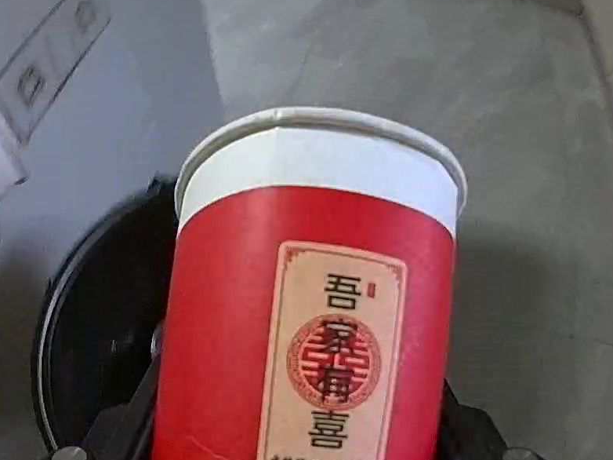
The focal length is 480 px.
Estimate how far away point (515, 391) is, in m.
0.86
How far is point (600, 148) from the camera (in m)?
1.14
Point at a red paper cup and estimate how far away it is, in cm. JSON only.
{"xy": [310, 293], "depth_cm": 7.8}
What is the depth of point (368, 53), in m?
1.32
